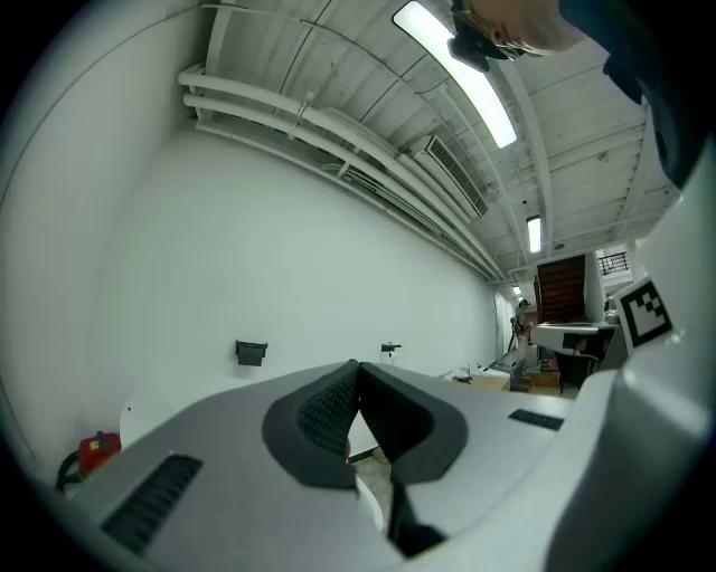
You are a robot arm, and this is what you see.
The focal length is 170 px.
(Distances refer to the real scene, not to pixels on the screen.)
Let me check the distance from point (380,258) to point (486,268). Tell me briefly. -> About 10.3 ft apart.
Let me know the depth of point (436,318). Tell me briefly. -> Maybe 6.7 ft.
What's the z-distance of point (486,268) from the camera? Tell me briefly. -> It's about 10.7 ft away.
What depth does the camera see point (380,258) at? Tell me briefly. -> It's about 5.4 ft away.
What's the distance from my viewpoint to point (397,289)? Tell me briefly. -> It's roughly 5.5 ft from the lens.
